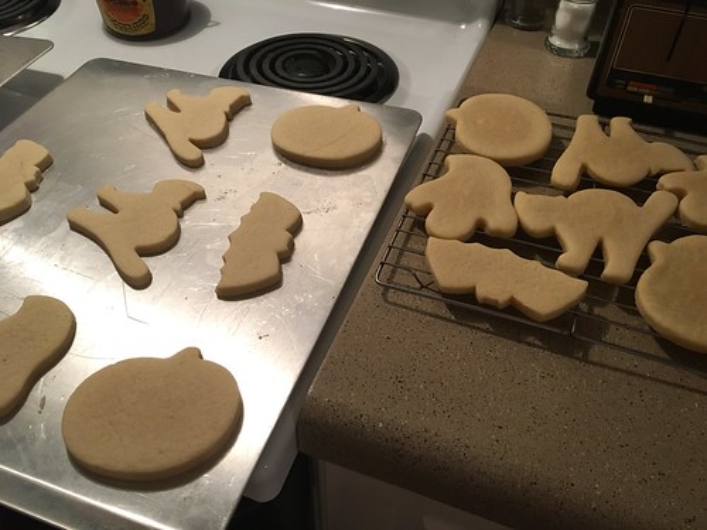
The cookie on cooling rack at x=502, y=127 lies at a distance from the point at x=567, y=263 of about 14.0 cm.
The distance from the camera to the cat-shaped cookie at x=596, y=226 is 64.7 cm.
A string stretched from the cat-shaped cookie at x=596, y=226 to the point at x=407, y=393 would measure 16.9 cm.
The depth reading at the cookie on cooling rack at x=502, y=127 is 72.6 cm.
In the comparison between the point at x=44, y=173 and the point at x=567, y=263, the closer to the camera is the point at x=567, y=263.
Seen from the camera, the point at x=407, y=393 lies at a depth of 58.2 cm.
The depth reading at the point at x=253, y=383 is 59.1 cm.
